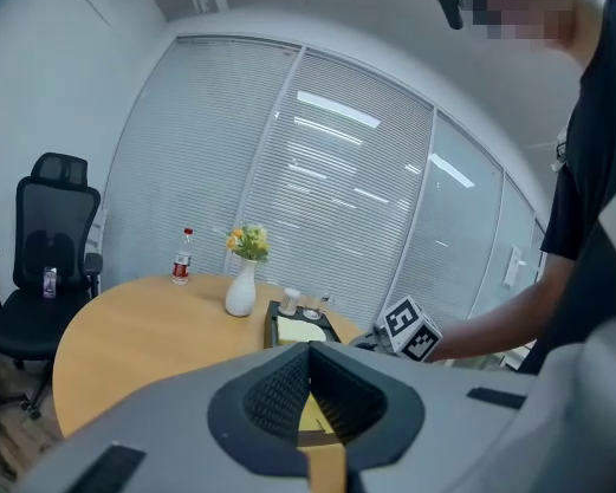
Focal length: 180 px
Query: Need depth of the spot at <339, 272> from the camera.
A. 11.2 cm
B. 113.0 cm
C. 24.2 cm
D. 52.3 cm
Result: B
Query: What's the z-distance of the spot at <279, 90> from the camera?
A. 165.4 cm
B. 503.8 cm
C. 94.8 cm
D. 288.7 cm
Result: C
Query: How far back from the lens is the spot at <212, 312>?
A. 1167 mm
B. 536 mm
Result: B
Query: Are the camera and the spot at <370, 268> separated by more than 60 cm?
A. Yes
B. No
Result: A
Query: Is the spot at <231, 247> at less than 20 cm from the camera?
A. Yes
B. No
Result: B
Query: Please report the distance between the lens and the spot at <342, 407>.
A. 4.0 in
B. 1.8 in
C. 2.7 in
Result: C
